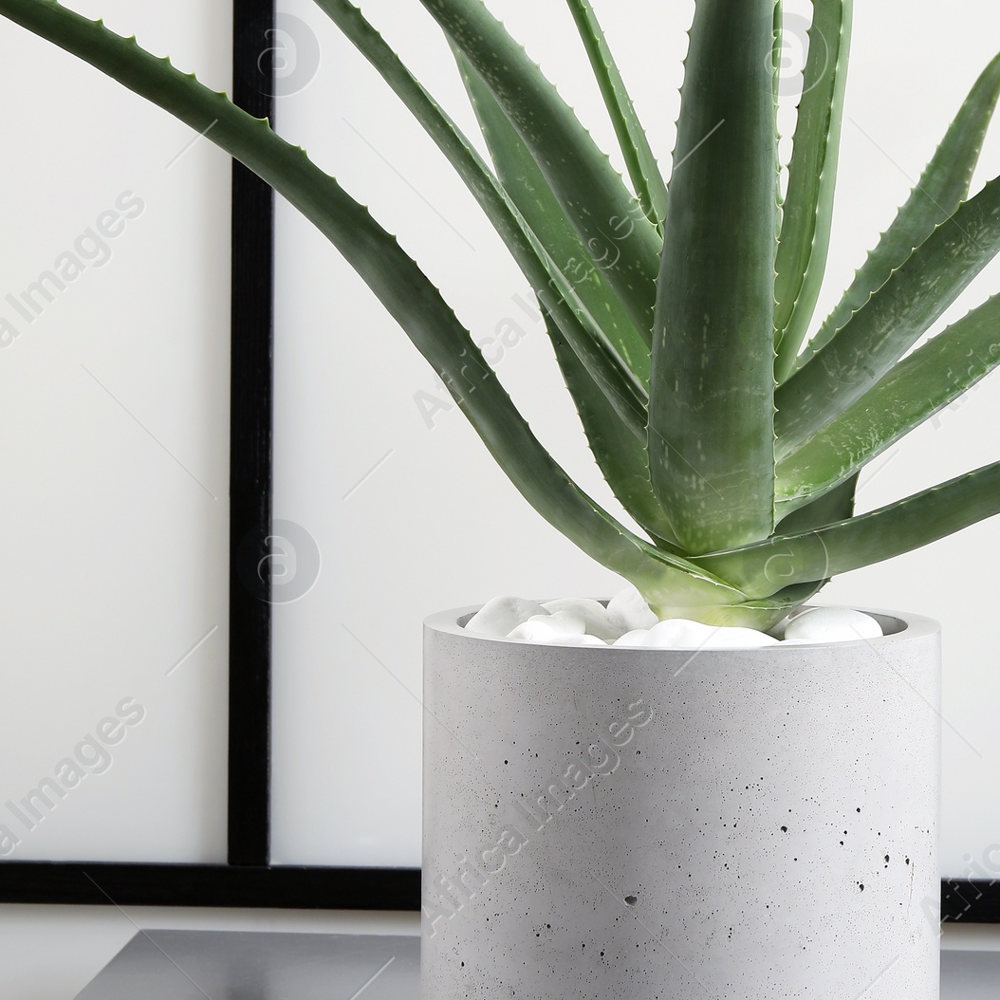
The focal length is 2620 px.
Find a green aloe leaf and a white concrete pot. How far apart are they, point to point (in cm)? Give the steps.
Green aloe leaf: at (730, 193), depth ≈ 80.6 cm
White concrete pot: at (682, 887), depth ≈ 85.5 cm
Gap in the image plane ≈ 22.5 cm
Depth gap = 85.5 - 80.6 = 4.9 cm
Straight-line distance = √(gap in the image plane² + depth gap²) = √(22.5² + 4.9²) = 23.0 cm
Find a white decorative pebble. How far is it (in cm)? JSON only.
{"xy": [694, 635], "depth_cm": 86.8}
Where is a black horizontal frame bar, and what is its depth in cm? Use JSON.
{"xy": [104, 883], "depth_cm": 113.8}
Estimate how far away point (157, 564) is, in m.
1.14
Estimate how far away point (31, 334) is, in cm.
114.8
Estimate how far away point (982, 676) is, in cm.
113.1
